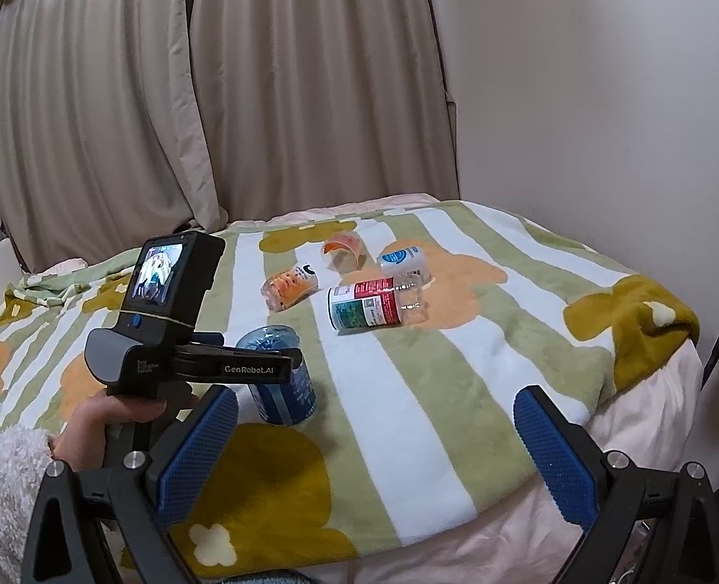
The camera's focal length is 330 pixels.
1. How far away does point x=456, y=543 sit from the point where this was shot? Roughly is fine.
23cm
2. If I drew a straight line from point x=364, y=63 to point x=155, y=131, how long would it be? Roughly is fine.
84cm
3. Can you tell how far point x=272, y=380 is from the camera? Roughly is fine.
22cm
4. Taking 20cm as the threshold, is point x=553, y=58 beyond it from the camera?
yes
